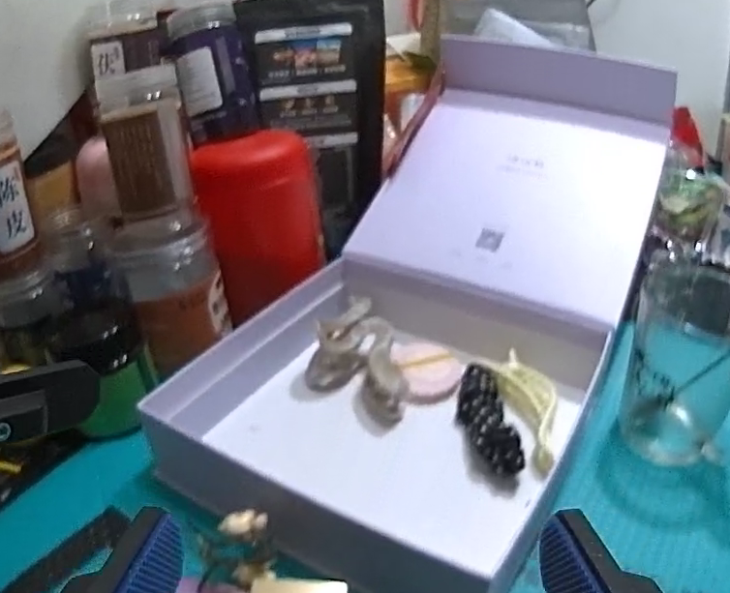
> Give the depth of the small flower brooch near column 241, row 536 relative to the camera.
It's 262 millimeters away.
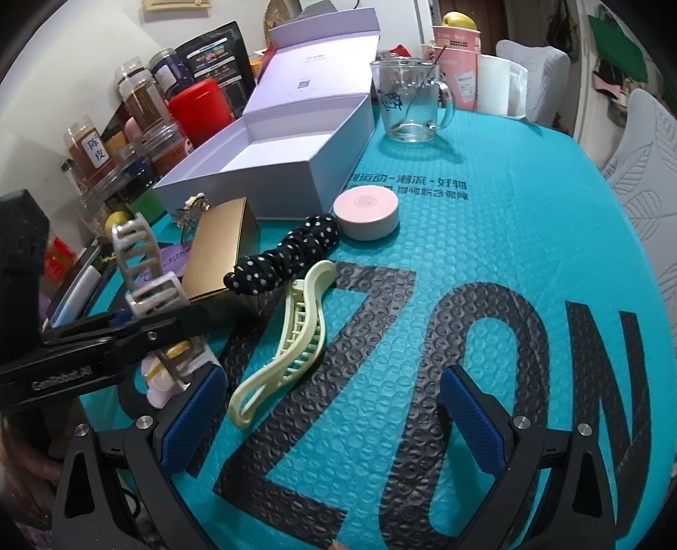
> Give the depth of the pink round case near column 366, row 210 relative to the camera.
It's 181 millimeters away.
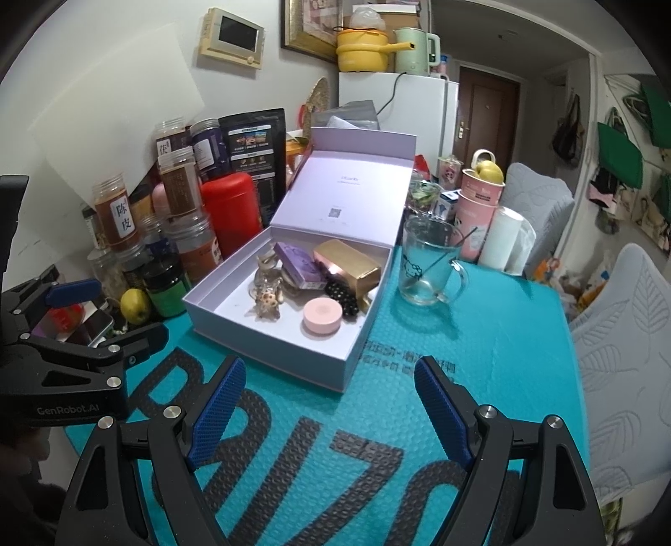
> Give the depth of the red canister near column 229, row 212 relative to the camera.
It's 394 millimeters away.
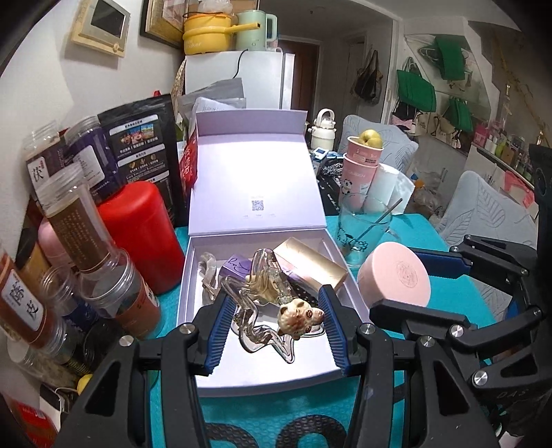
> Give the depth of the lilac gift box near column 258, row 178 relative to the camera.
It's 360 millimeters away.
